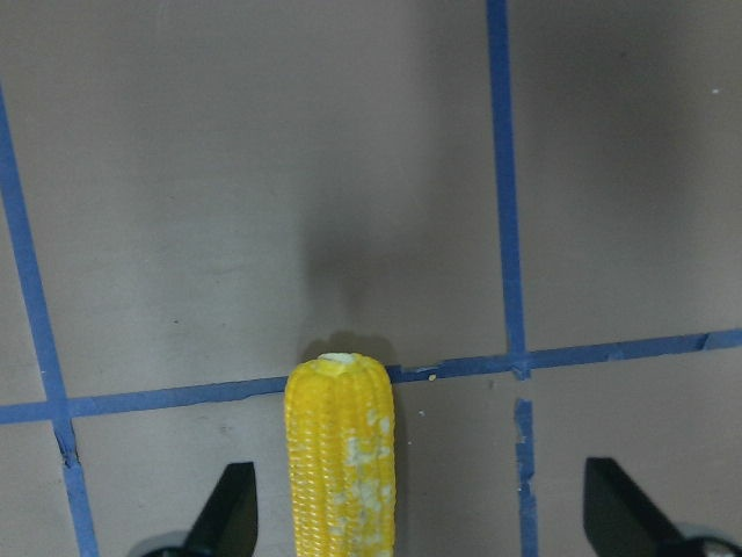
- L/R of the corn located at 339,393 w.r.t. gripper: Left.
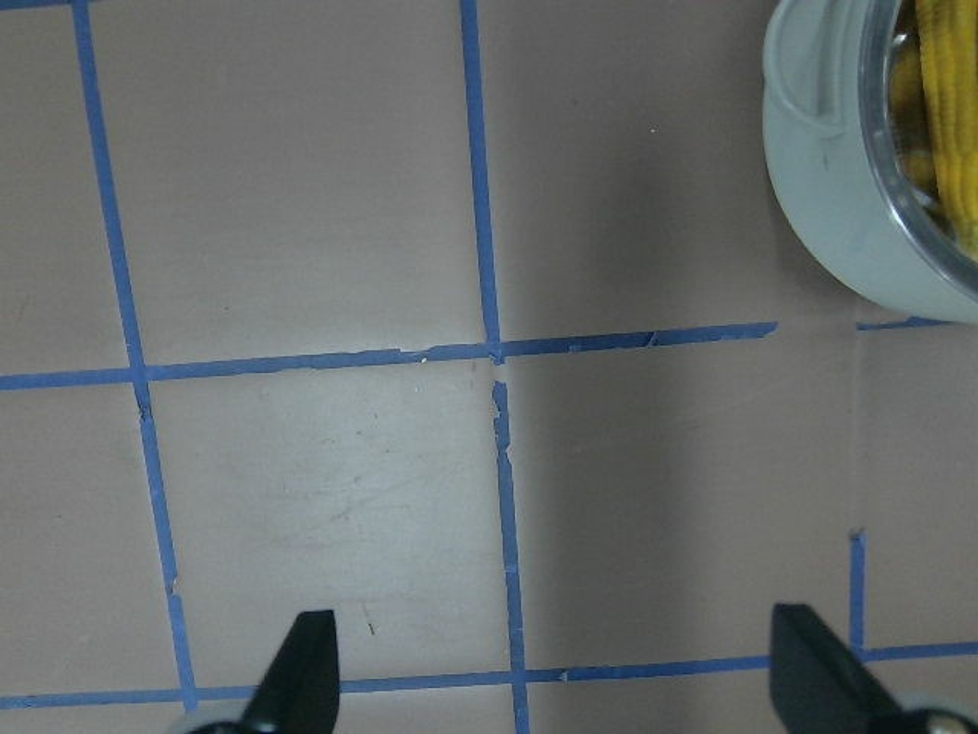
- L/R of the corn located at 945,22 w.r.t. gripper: Right.
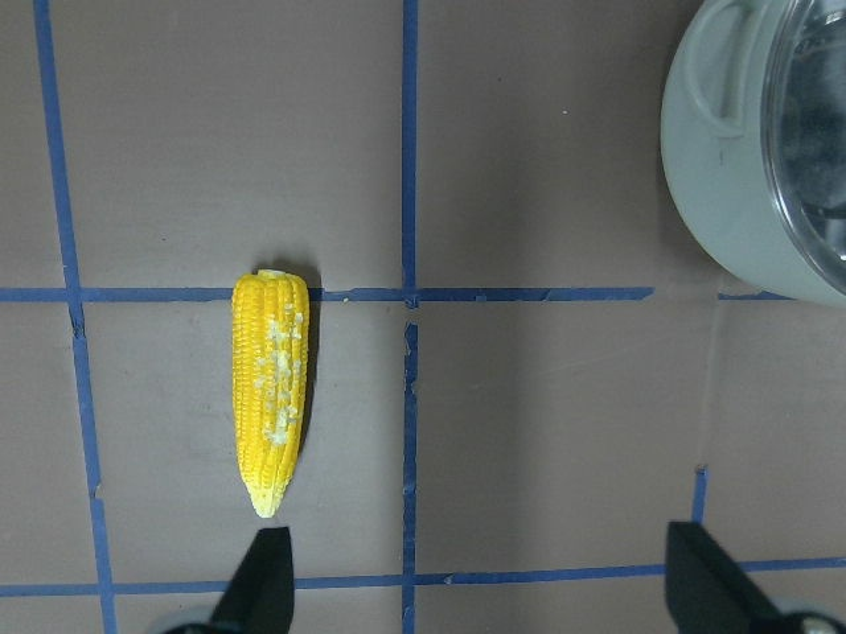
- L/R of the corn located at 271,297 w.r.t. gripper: Left.
